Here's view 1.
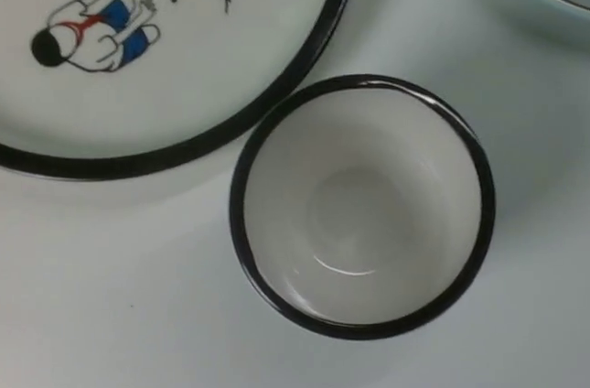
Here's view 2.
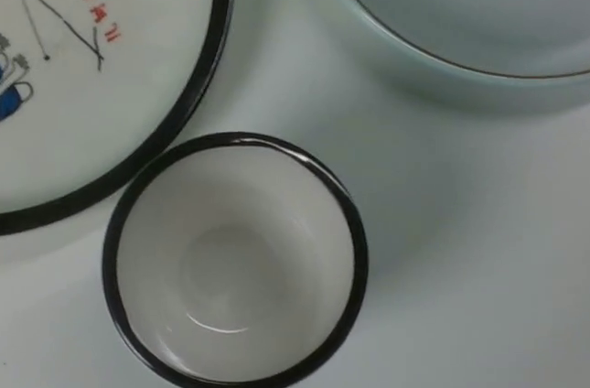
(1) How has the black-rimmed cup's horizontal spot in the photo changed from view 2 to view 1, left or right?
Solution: right
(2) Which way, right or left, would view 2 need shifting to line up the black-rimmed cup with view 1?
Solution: right
